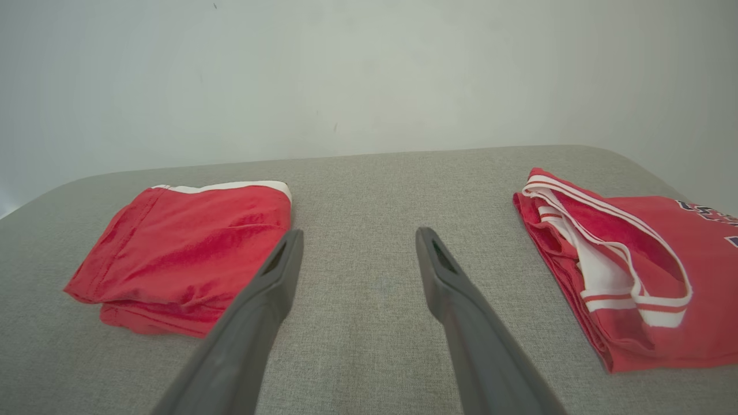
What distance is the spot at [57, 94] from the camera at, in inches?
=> 24.3 inches.
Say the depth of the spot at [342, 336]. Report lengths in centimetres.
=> 20.8 centimetres.
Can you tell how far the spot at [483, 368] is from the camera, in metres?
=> 0.062 metres.
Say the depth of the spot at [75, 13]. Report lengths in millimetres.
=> 519 millimetres.
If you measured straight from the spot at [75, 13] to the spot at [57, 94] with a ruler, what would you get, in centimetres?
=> 20.8 centimetres.
